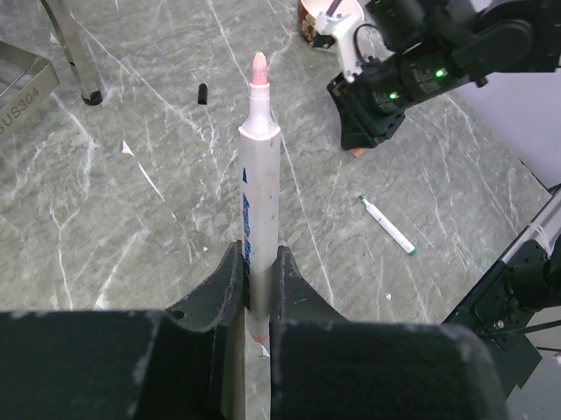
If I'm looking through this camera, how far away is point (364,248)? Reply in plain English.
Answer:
467mm.
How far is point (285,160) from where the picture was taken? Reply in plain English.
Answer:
Depth: 487mm.
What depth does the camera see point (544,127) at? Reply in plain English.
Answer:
It's 630mm away.
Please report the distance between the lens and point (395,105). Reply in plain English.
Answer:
The depth is 386mm.
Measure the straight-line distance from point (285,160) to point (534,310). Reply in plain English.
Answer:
That's roughly 415mm.
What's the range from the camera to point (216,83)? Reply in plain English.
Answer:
Estimated at 508mm.
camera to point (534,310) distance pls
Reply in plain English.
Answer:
Around 485mm.
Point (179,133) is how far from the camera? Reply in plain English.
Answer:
It's 456mm away.
